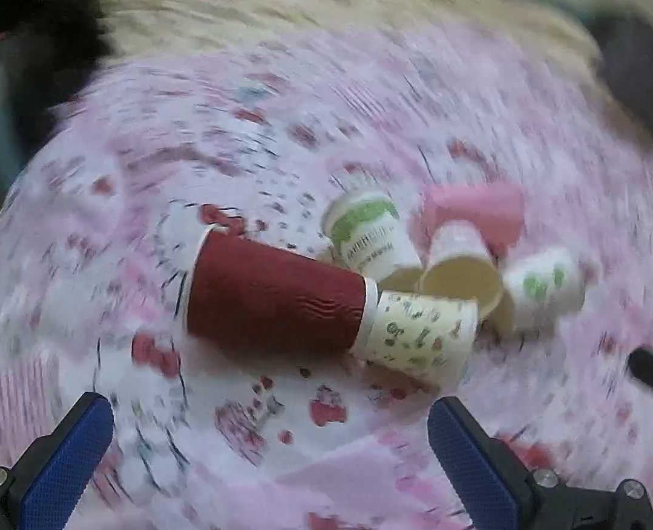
estimated 3D distance, pixel (x=512, y=220) to pixel (x=336, y=110): 29.8 centimeters
measured depth of pixel (x=336, y=110): 50.9 centimeters
distant one of pixel (x=512, y=220), pixel (x=359, y=415): pixel (x=512, y=220)
pixel (x=479, y=110) z distance from camera: 53.6 centimeters
pixel (x=329, y=495)-pixel (x=63, y=290) closer to camera: pixel (x=329, y=495)
pixel (x=560, y=356) z-depth: 30.1 centimeters
